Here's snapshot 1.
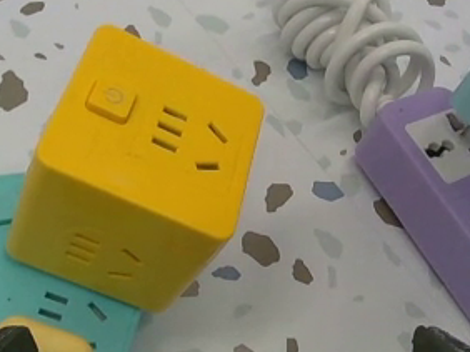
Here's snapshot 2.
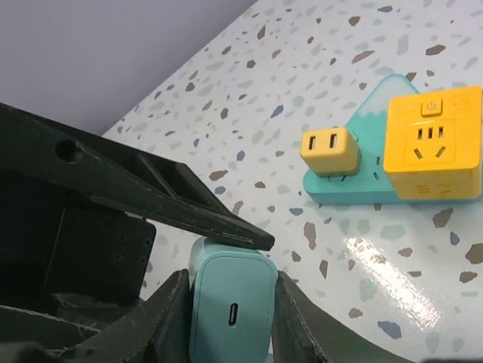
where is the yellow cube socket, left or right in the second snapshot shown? right
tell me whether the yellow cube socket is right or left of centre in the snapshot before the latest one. left
